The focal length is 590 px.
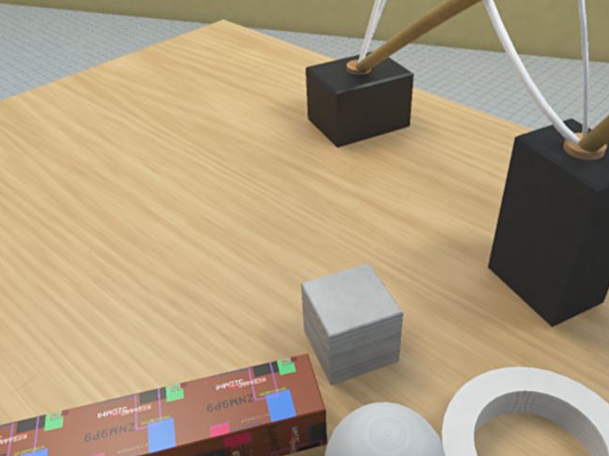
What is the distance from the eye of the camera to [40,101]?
75.3cm

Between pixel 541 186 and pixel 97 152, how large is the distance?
0.466 m

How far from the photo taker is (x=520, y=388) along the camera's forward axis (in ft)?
1.198

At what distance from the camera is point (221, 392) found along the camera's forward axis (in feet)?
1.174

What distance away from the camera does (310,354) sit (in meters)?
0.425

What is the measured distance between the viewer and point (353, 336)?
378 millimetres

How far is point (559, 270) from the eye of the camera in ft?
1.324

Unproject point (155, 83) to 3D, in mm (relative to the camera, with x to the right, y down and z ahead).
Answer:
(-193, -188, 780)

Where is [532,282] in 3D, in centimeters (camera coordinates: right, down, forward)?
(17.1, 4.1, 43.4)

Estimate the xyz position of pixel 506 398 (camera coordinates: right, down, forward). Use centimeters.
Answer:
(12.7, 10.8, 36.7)

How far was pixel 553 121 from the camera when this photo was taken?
1.248ft

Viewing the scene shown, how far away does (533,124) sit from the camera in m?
2.485

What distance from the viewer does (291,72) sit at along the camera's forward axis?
2.597ft
